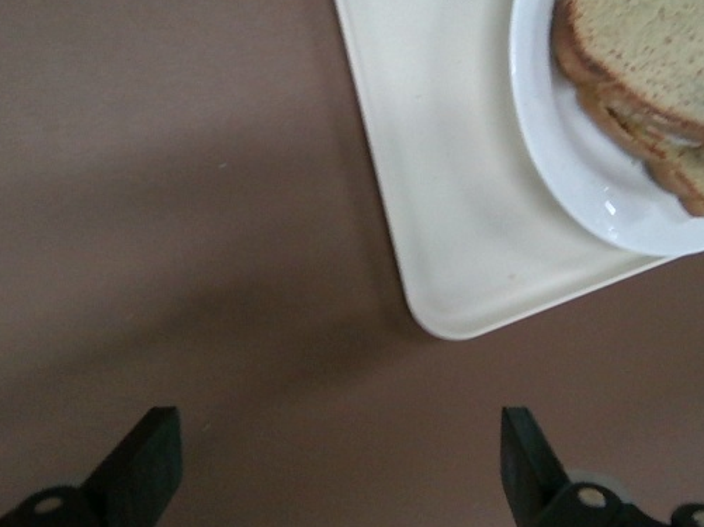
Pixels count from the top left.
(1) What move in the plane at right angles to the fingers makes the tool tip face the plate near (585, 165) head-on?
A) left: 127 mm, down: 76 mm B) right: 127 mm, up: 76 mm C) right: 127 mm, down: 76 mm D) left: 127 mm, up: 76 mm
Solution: B
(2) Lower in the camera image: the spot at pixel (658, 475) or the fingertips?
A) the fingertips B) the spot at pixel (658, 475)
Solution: B
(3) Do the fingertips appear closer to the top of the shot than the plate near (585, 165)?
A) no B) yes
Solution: A
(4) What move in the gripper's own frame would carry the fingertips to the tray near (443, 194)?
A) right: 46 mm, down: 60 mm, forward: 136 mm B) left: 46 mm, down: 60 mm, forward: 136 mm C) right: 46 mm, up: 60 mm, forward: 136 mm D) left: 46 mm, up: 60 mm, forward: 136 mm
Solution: C
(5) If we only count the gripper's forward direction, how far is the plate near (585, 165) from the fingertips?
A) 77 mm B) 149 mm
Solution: B
